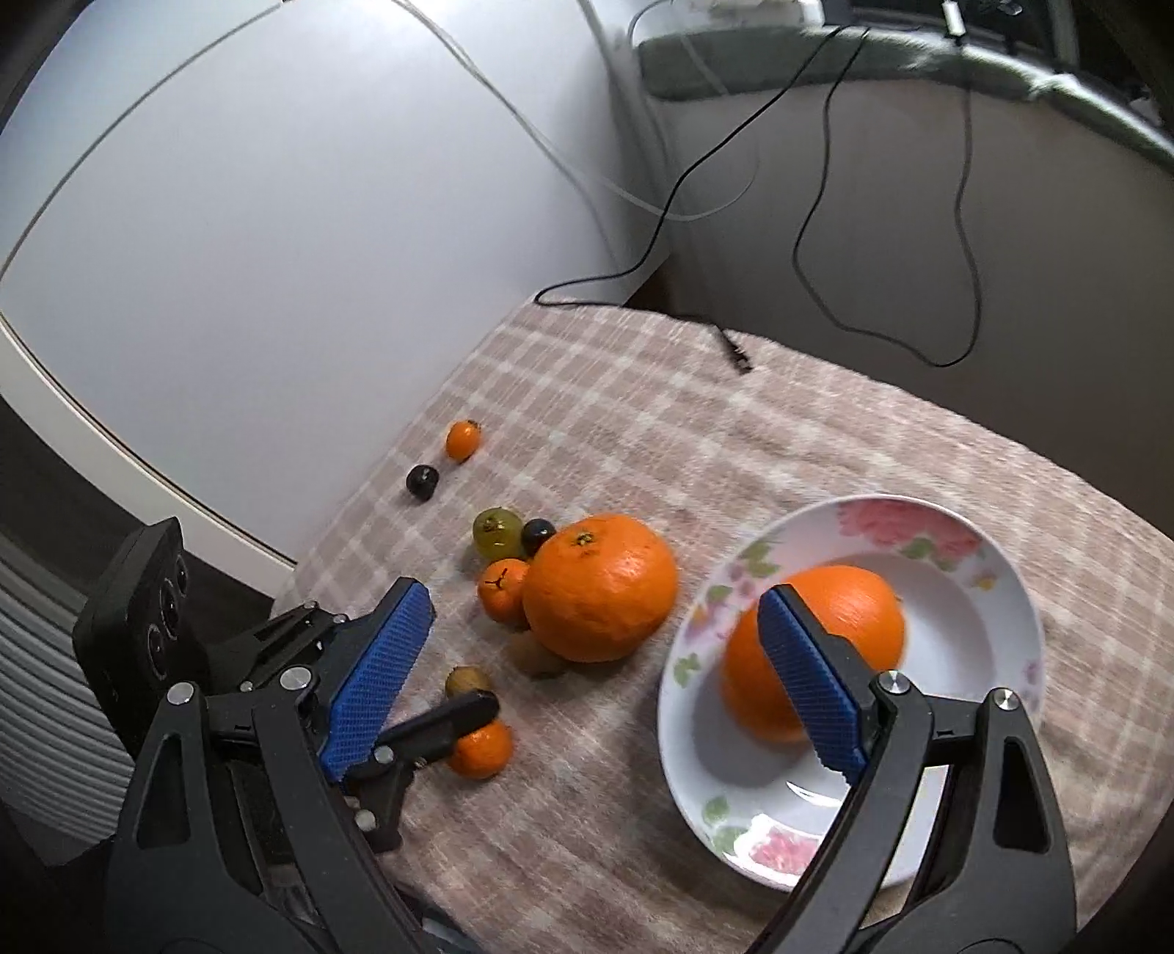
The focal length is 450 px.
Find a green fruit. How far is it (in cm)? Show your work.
Pixel: (495, 528)
Opposite edges: (472, 536), (521, 532)
Span in pixels = sqrt((521 - 472)^2 + (536 - 532)^2) = 49 px
True span ≈ 2.9 cm
Depth = focal length * true span / span in pixels = 450 * 2.9 / 49 = 26.6 cm
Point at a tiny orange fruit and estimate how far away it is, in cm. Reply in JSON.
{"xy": [483, 753], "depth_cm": 18.2}
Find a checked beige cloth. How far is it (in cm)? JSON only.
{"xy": [601, 409], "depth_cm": 31.1}
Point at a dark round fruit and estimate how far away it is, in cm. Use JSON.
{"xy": [422, 478], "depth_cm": 31.6}
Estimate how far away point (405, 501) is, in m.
0.33
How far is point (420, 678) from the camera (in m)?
0.24
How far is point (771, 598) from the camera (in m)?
0.10
